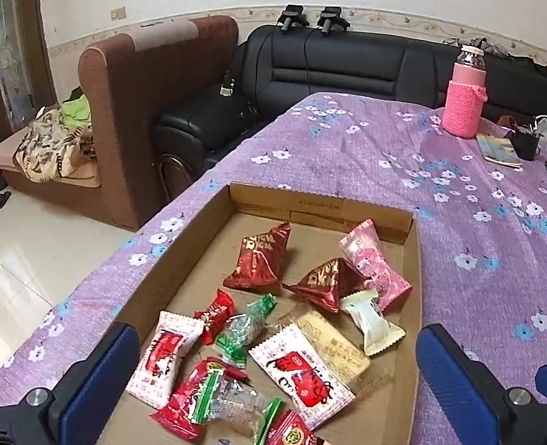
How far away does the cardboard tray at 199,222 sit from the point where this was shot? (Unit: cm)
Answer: 31.7cm
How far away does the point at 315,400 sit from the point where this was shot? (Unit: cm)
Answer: 18.8cm
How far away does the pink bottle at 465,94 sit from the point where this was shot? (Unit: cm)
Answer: 52.0cm
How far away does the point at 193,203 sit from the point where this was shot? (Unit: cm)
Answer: 38.4cm
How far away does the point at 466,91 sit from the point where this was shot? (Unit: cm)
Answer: 51.6cm
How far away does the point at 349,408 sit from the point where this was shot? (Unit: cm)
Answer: 19.5cm
